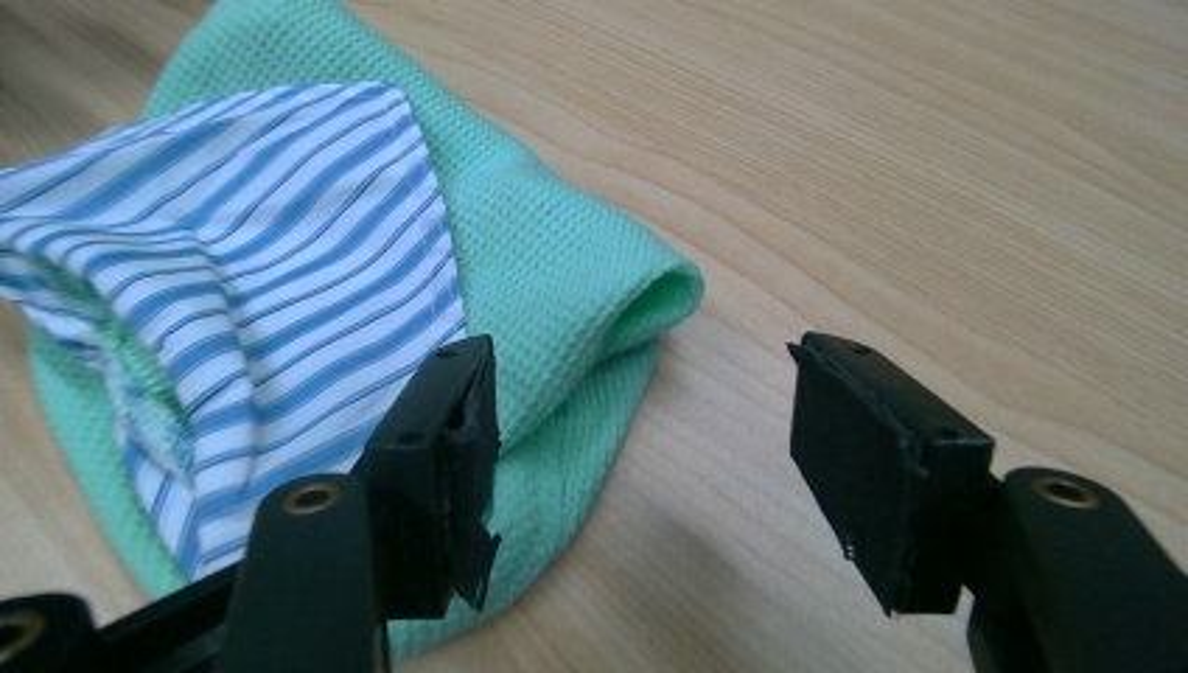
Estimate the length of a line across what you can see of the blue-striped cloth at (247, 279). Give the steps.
Real size: about 8.6 cm
Opposite edges: (104, 374), (430, 160)
Size in pixels = sqrt((430 - 104)^2 + (374 - 160)^2) = 390 px
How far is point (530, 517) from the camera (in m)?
0.13
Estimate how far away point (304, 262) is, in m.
0.15
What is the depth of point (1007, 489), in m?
0.06
